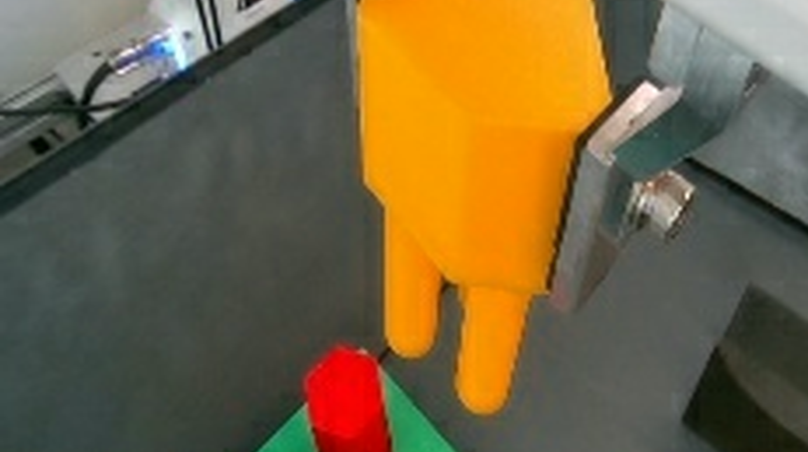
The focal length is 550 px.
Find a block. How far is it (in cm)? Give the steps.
Pixel: (351, 425)
Opposite edges: (314, 424), (383, 413)
Apparent span = √((383 − 314)² + (424 − 413)²) = 70 px
Physical span ≈ 4.1 cm
Distance from the camera = focal length × physical span / apparent span = 550 × 4.1 / 70 = 32.2 cm
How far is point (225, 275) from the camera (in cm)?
39.5
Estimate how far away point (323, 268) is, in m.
0.436
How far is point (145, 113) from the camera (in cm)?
37.6
